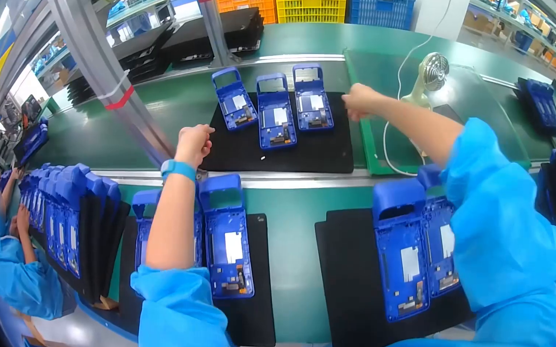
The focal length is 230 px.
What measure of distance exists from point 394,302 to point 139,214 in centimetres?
52.1

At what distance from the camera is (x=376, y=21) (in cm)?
122.6

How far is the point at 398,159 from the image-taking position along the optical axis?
0.434m

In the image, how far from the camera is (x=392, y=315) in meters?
0.267

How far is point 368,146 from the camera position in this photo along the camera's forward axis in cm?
46.0

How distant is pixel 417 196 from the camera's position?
0.277 metres

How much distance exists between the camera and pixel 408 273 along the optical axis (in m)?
0.283

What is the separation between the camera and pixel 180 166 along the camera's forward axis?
32.4 cm

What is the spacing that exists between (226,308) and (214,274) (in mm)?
64

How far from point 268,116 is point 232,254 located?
0.329 m

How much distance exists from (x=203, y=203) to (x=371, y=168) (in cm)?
34.2

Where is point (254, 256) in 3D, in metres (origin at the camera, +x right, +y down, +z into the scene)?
(-0.043, 0.144, 0.373)

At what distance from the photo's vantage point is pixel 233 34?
26.14 inches

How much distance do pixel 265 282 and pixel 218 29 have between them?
689 mm

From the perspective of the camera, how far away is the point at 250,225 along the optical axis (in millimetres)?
403

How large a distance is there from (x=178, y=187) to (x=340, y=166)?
1.036 feet

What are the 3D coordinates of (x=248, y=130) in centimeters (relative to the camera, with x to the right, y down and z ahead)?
(-6.9, -9.9, 51.8)

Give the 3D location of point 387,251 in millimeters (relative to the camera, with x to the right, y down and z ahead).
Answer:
(162, 121, 297)
